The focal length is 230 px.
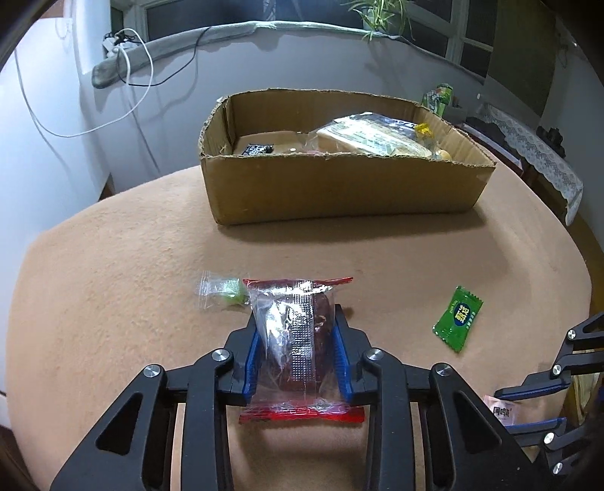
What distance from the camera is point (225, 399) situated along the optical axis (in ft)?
0.212

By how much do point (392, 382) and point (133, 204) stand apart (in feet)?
0.831

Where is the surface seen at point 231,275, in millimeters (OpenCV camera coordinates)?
(-43, 16, 147)

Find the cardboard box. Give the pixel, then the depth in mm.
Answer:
(340, 189), 151 mm

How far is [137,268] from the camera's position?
145 mm

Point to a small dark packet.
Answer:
[257,150]

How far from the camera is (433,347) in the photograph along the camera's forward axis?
0.117m

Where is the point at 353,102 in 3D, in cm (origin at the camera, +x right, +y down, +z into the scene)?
(7.0, -19.0, 24.7)

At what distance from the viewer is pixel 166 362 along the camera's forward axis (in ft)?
0.352

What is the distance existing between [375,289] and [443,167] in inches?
4.04

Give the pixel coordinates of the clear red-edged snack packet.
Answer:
[298,340]

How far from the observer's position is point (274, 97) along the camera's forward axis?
23.2 centimetres

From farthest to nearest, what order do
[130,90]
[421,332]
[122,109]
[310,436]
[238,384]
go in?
[122,109] → [130,90] → [421,332] → [310,436] → [238,384]

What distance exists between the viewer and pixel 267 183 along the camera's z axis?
139mm

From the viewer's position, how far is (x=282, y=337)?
0.289 feet

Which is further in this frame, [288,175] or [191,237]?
[191,237]

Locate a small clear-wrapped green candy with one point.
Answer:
(227,295)

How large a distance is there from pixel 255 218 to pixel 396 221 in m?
0.117

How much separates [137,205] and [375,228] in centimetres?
22.5

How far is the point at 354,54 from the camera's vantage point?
492 mm

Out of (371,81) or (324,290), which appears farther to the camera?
(371,81)
